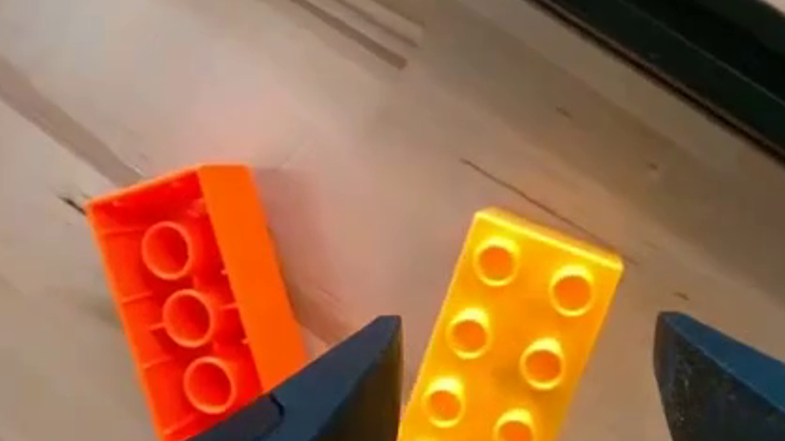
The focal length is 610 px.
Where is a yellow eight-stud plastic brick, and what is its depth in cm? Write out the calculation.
Pixel: (504, 363)
Edges: (428, 343), (570, 397)
Apparent size = √((570 - 428)² + (397 - 343)²) = 152 px
True size ≈ 3.2 cm
Depth = focal length × true size / apparent size = 610 × 3.2 / 152 = 12.8 cm
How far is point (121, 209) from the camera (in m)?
0.138
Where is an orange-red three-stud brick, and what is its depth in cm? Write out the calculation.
Pixel: (196, 308)
Edges: (123, 325), (283, 275)
Apparent size = √((283 - 123)² + (325 - 275)²) = 168 px
True size ≈ 3.8 cm
Depth = focal length × true size / apparent size = 610 × 3.8 / 168 = 13.8 cm
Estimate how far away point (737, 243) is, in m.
0.135
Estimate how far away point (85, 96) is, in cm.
16.3
